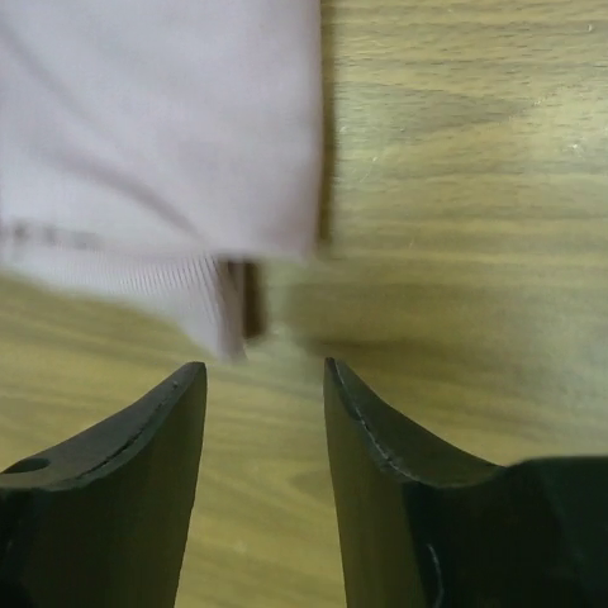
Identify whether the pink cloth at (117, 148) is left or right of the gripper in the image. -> left
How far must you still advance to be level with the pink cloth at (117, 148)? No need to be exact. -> 8cm
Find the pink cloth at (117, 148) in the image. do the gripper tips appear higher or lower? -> lower
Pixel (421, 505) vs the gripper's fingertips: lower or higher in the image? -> lower
